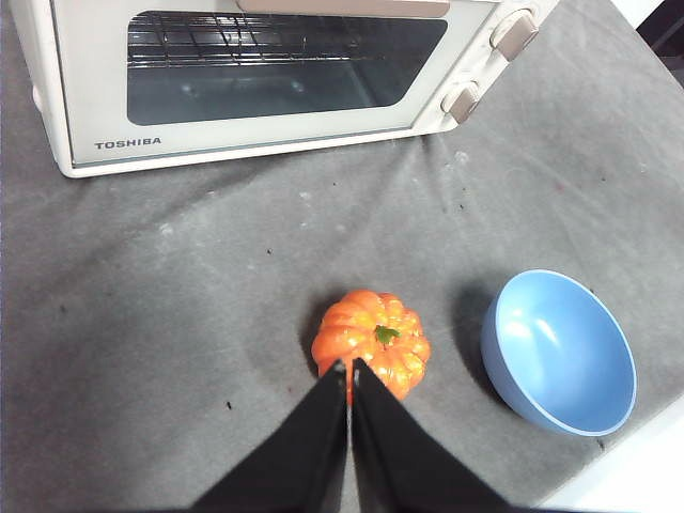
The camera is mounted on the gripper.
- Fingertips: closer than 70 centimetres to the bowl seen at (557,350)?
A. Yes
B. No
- A.
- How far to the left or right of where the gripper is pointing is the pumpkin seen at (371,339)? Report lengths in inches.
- 0.5 inches to the right
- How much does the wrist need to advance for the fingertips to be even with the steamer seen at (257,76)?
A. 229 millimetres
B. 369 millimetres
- B.
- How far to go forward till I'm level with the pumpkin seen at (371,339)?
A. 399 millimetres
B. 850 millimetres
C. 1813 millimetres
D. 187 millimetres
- D.
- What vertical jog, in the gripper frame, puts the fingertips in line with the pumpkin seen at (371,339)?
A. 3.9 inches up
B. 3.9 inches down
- B.
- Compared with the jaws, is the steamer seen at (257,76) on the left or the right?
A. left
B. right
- A.
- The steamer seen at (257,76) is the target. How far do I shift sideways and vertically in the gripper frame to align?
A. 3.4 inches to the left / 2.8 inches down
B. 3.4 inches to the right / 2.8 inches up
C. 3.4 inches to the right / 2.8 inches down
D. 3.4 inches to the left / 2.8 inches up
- D.
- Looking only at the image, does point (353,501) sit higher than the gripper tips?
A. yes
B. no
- B.
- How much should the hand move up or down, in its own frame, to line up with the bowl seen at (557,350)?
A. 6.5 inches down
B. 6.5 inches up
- A.
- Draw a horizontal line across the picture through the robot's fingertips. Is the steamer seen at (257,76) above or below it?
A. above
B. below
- A.
